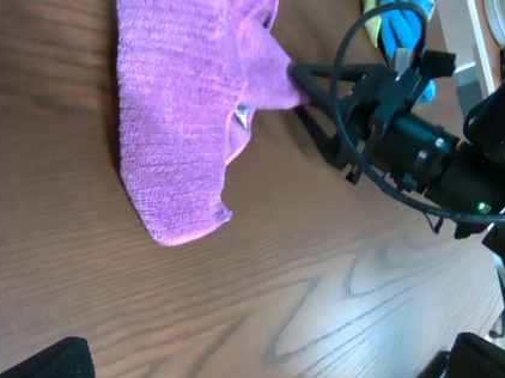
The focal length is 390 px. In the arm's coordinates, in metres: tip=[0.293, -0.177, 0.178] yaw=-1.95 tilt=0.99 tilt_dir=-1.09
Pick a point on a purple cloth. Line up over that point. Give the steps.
Purple cloth: at (205, 63)
Spot straight below the gripper: (31, 323)
Gap right in the image ≈ 0.078 m
Gap up in the image ≈ 0.185 m
Image right, in the arm's axes = (cos(yaw), sin(yaw)) = (cos(-1.95), sin(-1.95)) = (-0.370, -0.929)
Image up, in the arm's axes = (-sin(yaw), cos(yaw)) = (0.929, -0.370)
Move = gap right × image right + gap up × image up = 0.078 × (-0.370, -0.929) + 0.185 × (0.929, -0.370) = (0.143, -0.141) m
Target = tip + move = (0.293, -0.177) + (0.143, -0.141) = (0.436, -0.318) m
Length of the move = √(0.143² + (-0.141)²) = 0.201 m
Lined up to begin with (within 0.02 m)? 0.201 ≥ 0.02, so no
